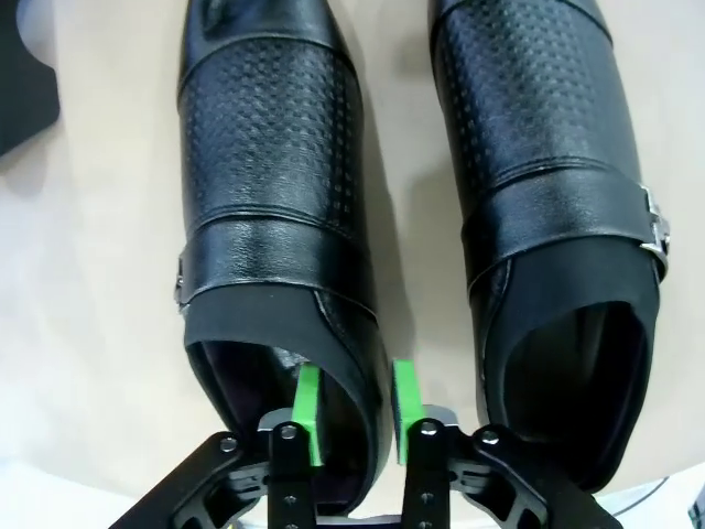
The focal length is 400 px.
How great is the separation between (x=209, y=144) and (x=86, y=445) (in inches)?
14.90

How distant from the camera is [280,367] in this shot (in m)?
0.15

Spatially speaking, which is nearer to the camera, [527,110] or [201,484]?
[201,484]

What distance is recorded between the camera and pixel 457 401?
22.9 centimetres

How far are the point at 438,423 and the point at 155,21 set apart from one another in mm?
235

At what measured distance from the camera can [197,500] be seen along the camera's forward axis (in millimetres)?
81

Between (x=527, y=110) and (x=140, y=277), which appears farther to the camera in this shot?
(x=140, y=277)

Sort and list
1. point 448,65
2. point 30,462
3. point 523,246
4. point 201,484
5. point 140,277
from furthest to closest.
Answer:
point 30,462 → point 140,277 → point 448,65 → point 523,246 → point 201,484

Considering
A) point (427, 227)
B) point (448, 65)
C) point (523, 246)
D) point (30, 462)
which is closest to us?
point (523, 246)

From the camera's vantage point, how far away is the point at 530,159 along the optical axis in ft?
0.35

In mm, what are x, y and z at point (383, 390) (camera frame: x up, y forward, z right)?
(-42, 137, 11)

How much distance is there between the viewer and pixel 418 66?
0.17 m

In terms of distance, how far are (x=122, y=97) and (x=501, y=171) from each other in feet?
0.68

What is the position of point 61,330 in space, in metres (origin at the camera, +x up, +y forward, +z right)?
(-0.049, 0.269, -0.243)

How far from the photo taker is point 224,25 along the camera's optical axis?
5.47 inches

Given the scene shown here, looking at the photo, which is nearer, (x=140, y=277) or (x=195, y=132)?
(x=195, y=132)

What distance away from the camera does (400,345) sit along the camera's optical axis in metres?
0.22

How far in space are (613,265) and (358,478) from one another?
0.386 feet

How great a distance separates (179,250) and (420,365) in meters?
0.16

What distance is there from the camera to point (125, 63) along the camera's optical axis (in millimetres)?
184

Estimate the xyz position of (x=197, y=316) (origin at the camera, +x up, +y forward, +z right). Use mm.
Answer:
(-14, 115, -47)

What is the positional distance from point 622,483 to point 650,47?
312 millimetres

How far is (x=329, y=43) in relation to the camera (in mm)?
143
